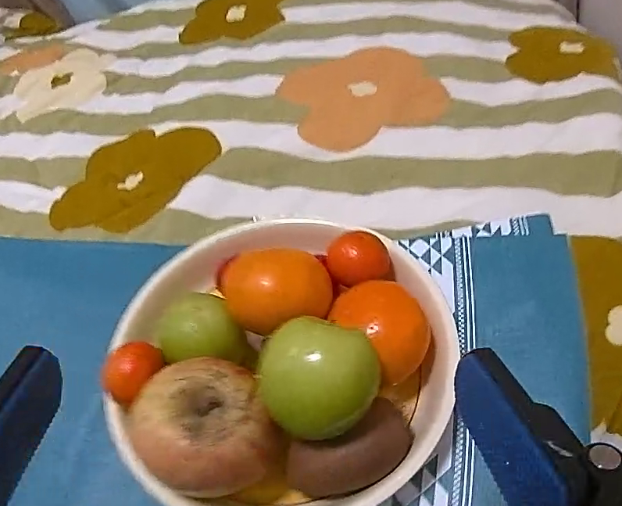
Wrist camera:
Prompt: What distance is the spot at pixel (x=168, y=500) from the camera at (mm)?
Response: roughly 210 mm

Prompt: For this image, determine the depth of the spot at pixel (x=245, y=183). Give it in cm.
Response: roughly 68.3 cm

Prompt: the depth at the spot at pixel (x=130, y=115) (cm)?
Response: roughly 85.7 cm

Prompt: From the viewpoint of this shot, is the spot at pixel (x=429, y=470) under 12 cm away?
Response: no

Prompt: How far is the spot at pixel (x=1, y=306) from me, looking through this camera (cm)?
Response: roughly 35.3 cm

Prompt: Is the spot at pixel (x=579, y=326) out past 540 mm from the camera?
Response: no

